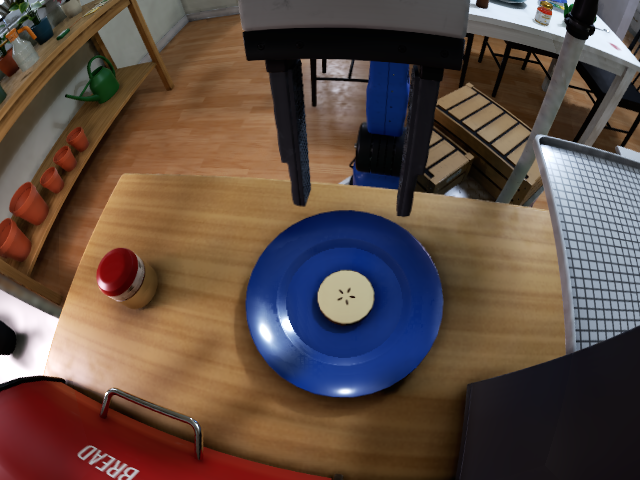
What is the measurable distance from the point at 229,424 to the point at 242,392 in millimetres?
38

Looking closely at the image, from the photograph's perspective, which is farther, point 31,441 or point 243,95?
point 243,95

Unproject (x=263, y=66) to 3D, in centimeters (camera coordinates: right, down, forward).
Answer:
(-40.8, -125.2, 215.7)

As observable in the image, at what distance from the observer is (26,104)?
3.379ft

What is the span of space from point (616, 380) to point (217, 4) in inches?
146.74

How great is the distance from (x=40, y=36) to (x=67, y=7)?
29.7 cm

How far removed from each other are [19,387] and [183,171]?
5.361 feet

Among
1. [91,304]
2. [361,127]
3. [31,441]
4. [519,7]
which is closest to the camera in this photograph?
[31,441]

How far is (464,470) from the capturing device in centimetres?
23.3

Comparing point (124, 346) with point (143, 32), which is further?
point (143, 32)

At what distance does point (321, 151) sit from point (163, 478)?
5.343ft

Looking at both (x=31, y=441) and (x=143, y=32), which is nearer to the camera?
(x=31, y=441)

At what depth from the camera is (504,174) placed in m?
1.031

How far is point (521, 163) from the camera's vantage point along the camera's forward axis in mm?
759

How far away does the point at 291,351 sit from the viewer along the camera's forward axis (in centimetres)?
32.3

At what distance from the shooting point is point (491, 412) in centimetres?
21.7

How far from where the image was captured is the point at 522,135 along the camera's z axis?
105.1 cm

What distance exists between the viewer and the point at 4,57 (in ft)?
3.202

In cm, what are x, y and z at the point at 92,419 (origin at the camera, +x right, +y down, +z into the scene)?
(-23.2, 18.3, 24.9)

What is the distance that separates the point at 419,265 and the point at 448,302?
53 mm

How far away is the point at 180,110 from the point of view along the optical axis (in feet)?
6.601

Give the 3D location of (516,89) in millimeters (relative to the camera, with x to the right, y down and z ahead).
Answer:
(1359, -1041, 1861)

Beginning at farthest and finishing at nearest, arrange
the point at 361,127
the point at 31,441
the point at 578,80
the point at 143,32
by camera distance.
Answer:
the point at 578,80 > the point at 143,32 > the point at 361,127 > the point at 31,441
